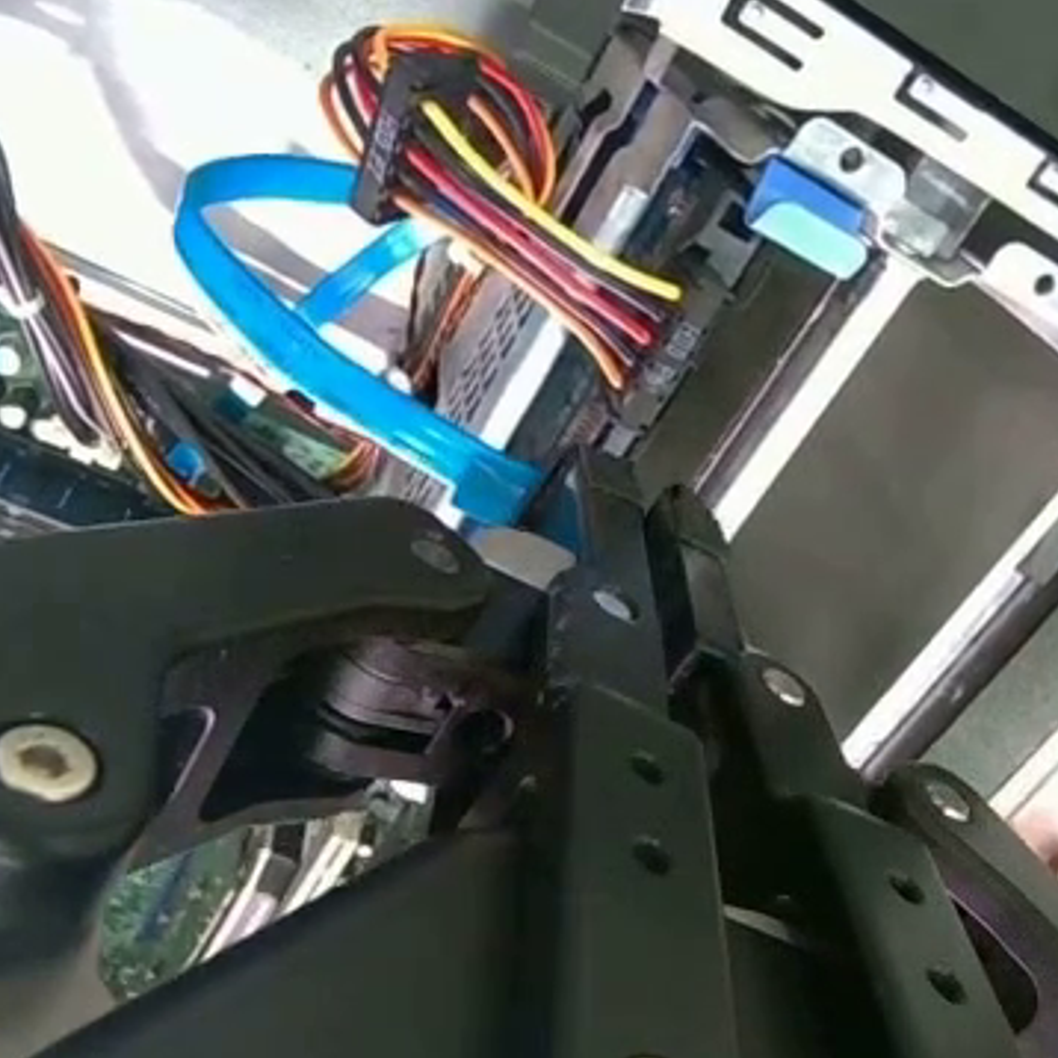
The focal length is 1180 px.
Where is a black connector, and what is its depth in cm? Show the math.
Pixel: (444, 78)
Edges: (354, 209), (446, 54)
Size in the image = sqrt((446 - 354)**2 + (209 - 54)**2) = 180 px
True size ~ 2.5 cm
Depth = focal length * true size / size in the image = 1180 * 2.5 / 180 = 16.4 cm
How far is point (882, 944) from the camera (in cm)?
8.7
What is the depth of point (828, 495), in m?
0.282
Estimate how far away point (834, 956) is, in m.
0.092
